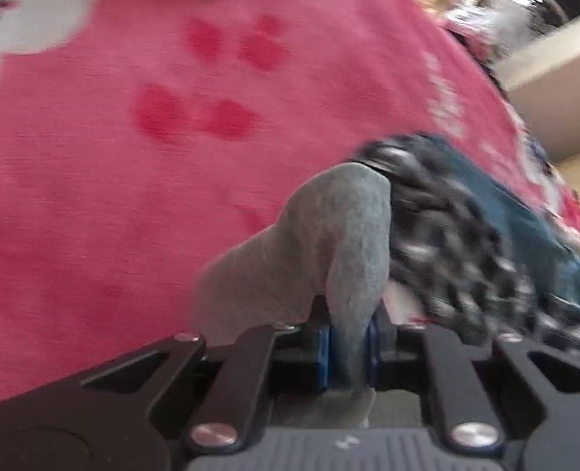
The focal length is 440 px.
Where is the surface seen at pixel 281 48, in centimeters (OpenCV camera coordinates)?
(-1.1, -18.5, 41.6)

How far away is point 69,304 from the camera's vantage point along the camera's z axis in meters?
0.252

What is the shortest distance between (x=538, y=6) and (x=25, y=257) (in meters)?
2.121

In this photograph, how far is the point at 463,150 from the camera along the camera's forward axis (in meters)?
0.573

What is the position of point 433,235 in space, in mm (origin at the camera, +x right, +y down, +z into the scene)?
(155, 1, 466)

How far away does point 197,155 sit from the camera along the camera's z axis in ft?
1.097

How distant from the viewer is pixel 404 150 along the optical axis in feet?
1.538

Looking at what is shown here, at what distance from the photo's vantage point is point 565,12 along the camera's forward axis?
1.529 meters

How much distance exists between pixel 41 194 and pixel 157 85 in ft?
0.418

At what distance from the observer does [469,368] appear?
7.8 cm

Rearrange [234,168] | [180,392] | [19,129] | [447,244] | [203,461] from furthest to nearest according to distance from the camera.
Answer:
1. [447,244]
2. [234,168]
3. [19,129]
4. [180,392]
5. [203,461]

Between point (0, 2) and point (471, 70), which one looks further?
point (471, 70)

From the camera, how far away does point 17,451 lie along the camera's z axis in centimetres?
5.3

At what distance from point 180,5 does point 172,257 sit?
0.226 m

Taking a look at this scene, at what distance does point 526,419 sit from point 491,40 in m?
1.989

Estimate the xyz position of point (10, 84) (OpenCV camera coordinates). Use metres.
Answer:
(-0.198, -0.098, 0.252)

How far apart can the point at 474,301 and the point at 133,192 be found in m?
0.396

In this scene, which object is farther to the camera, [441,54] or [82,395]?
[441,54]

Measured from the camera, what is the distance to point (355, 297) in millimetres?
121

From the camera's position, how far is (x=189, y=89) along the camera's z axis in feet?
1.121

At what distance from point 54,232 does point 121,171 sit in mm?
66

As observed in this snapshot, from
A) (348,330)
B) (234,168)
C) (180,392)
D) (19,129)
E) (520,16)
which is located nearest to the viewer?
(180,392)

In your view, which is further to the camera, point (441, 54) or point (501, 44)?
point (501, 44)
